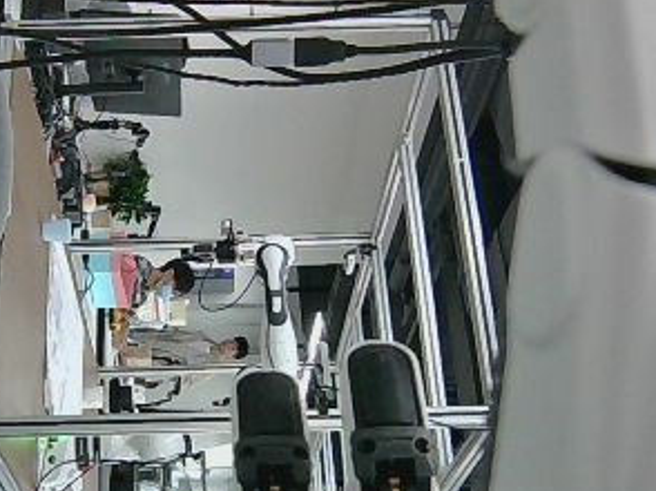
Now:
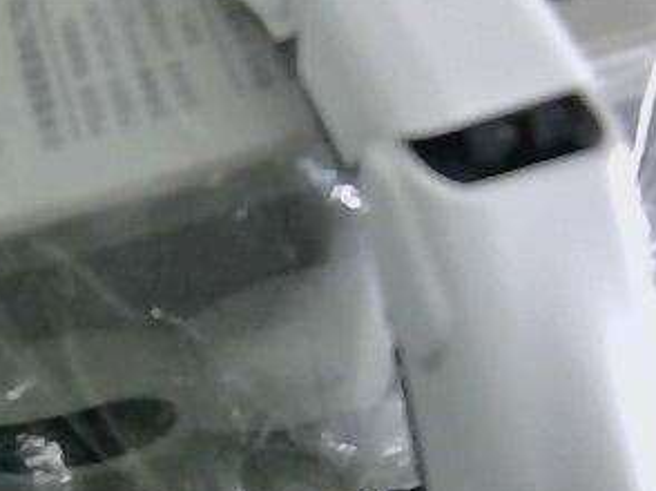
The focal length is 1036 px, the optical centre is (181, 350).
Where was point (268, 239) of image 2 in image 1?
out of view
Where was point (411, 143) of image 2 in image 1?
moved
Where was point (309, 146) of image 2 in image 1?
out of view
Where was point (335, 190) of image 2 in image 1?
out of view
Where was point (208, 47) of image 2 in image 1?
out of view
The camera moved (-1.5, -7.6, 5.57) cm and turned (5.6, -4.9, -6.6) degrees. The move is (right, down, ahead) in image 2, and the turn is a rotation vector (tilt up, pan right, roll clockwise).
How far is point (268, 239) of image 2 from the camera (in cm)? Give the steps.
Same point in image 1: out of view, so can't triangulate
Depth ≈ 13.3 cm
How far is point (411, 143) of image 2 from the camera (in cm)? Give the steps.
Same point in image 1: it moved, so can't triangulate
Depth ≈ 10.0 cm
